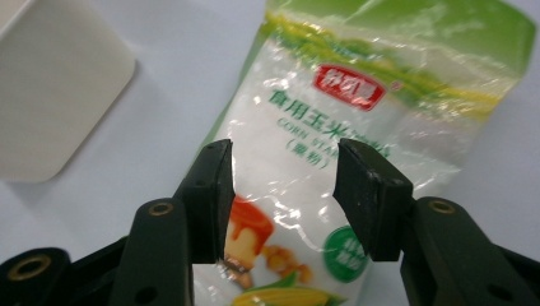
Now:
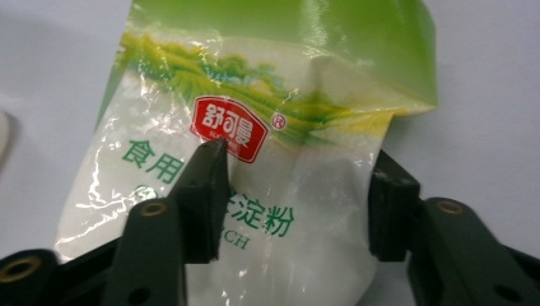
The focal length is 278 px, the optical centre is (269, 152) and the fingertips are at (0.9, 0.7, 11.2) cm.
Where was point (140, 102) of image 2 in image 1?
[280, 64]
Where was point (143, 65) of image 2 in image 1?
[280, 37]
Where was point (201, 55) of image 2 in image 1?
[327, 35]
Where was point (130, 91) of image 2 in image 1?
[274, 55]
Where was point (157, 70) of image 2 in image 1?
[289, 41]
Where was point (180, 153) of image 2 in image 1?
[306, 100]
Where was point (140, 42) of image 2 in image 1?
[279, 19]
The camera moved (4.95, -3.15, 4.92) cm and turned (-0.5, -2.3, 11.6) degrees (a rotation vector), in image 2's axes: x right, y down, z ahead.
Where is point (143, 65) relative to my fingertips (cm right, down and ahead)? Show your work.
Match in image 1: (280, 37)
Lens distortion: small
With the camera's turn undone = (280, 37) rotated by (0.5, 2.3, -11.6) degrees = (267, 33)
Parallax in x = 267 - 143 = 124 px
Pixels from centre = 267 - 269 = -2 px
Depth = (focal length * move right - pixels from centre * move ahead) / parallax = (278 * 4.95 - (-2) * 4.92) / 124 = (1376.1 - (-9.84)) / 124 = 1385.94 / 124 = 11.2 cm
Right of the camera = (x - centre x) * depth / focal length = (143 - 269) * 11.2 / 278 = -5.1 cm
Down from the camera = (y - centre y) * depth / focal length = (65 - 152) * 11.2 / 278 = -3.5 cm
From the fingertips = (right, down, depth) - fingertips = (-5.1, -3.5, 11.2) - (0.9, 0.7, 11.2) = (-6.0, -4.2, 0.0) cm
Between the fingers? no
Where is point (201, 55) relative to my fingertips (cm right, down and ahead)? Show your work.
Match in image 1: (327, 35)
Lens distortion: small
With the camera's turn undone = (327, 35) rotated by (0.5, 2.3, -11.6) degrees = (314, 21)
Parallax in x = 314 - 201 = 113 px
Pixels from centre = 314 - 269 = 45 px
Depth = (focal length * move right - pixels from centre * move ahead) / parallax = (278 * 4.95 - 45 * 4.92) / 113 = (1376.1 - 221.4) / 113 = 1154.7 / 113 = 10.2 cm
Right of the camera = (x - centre x) * depth / focal length = (201 - 269) * 10.2 / 278 = -2.5 cm
Down from the camera = (y - centre y) * depth / focal length = (55 - 152) * 10.2 / 278 = -3.6 cm
From the fingertips = (right, down, depth) - fingertips = (-2.5, -3.6, 10.2) - (0.9, 0.7, 11.2) = (-3.4, -4.3, -1.0) cm
Between the fingers? no
